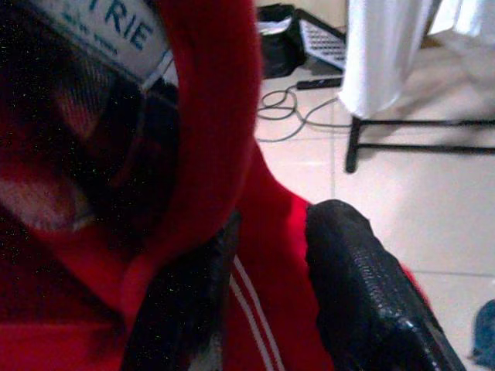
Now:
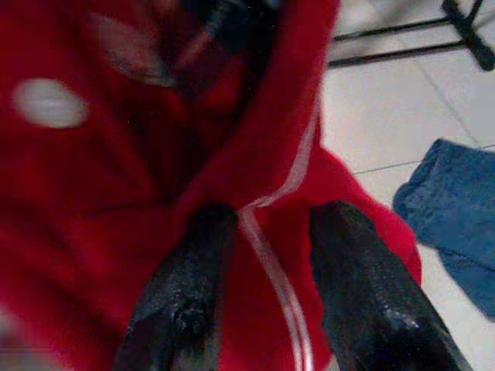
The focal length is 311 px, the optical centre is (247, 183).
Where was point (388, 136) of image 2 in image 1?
[480, 240]
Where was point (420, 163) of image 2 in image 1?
out of view
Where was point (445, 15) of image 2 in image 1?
out of view
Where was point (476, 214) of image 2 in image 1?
out of view
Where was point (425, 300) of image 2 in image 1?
on the gripper
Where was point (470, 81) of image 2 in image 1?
out of view
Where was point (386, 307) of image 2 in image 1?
on the gripper
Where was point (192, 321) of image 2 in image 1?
on the gripper
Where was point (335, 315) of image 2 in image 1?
on the gripper
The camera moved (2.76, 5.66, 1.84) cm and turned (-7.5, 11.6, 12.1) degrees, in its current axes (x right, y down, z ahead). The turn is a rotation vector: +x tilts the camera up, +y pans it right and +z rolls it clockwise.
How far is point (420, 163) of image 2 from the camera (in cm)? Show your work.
In image 1: out of view, so can't triangulate
Depth ≈ 76.6 cm
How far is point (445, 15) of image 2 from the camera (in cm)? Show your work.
In image 1: out of view, so can't triangulate
Depth ≈ 100.4 cm
